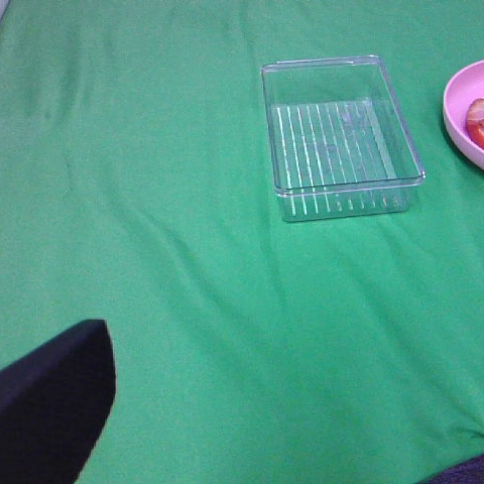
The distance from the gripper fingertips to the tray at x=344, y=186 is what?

31.4 centimetres

